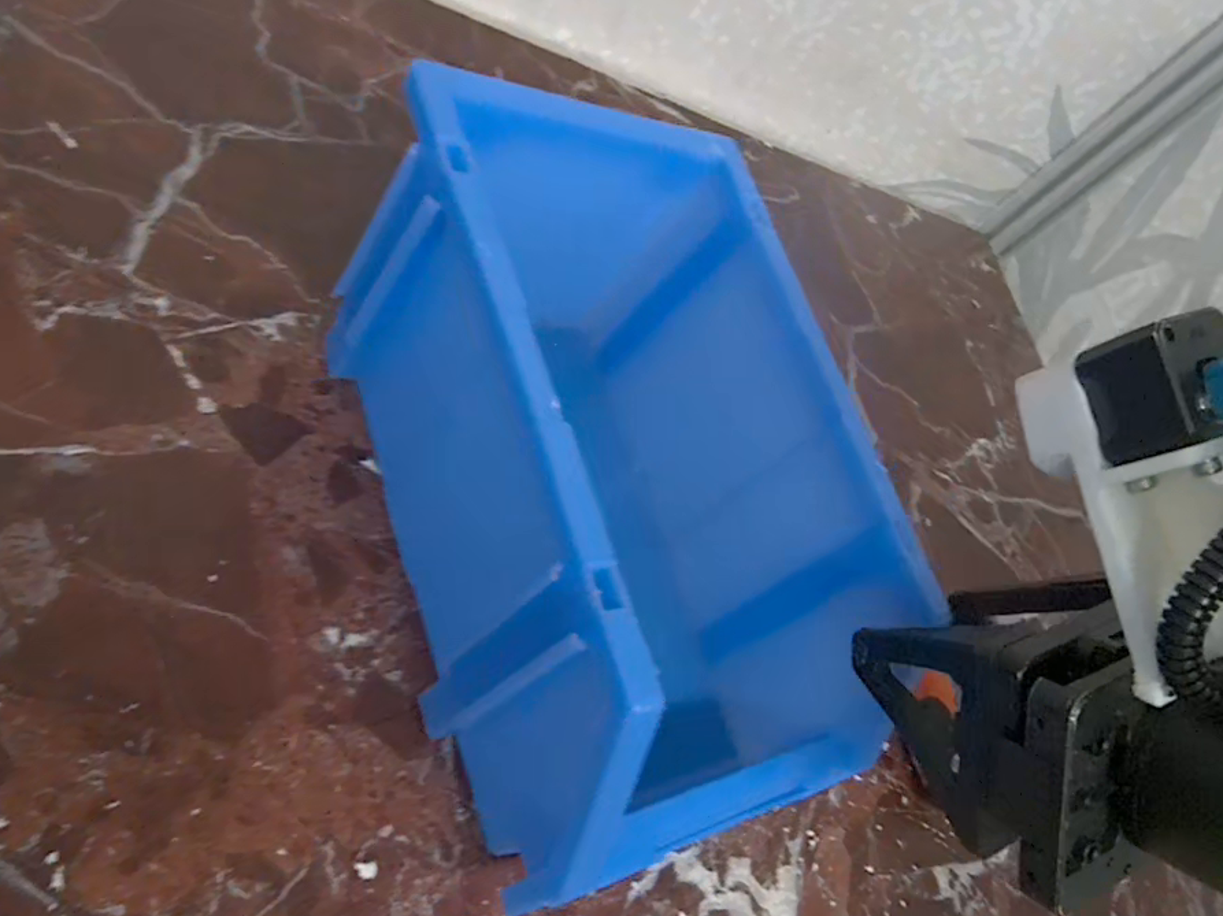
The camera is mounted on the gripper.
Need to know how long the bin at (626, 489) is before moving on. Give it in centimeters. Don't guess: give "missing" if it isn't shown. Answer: 26.2
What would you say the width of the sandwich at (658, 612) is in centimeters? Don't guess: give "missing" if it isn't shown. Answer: missing
